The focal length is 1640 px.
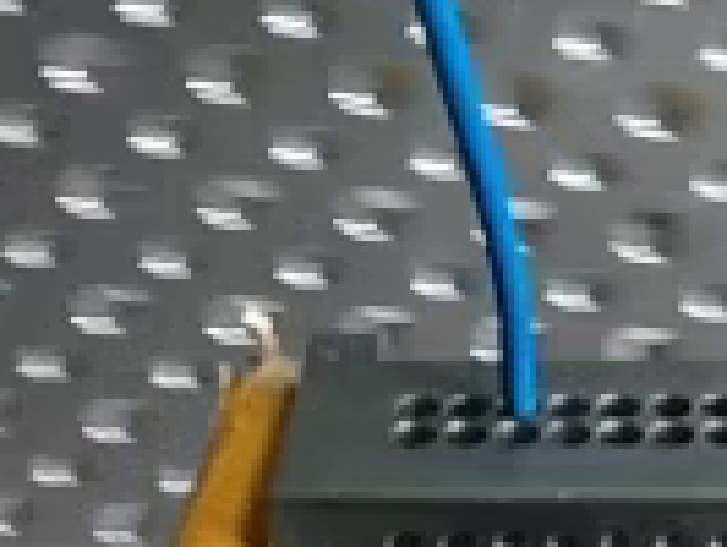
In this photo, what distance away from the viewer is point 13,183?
0.807 feet

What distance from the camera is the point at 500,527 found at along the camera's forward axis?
0.362ft

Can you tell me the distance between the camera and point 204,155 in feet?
0.786

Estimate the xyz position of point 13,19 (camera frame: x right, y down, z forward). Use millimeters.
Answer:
(-48, -35, 233)

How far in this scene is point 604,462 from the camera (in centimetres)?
11.3

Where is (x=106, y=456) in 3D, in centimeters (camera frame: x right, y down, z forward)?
(-4.0, 2.9, 26.9)

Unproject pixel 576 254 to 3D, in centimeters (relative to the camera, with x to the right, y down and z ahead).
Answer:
(3.1, -0.3, 24.0)

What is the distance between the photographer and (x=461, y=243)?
0.242 meters

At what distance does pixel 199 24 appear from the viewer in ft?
0.753

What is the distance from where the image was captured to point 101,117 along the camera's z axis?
23.9 cm

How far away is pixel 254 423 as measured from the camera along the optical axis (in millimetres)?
125

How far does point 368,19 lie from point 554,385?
0.113m

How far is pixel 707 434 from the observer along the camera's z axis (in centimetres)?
11.6

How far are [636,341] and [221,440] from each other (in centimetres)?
13.1
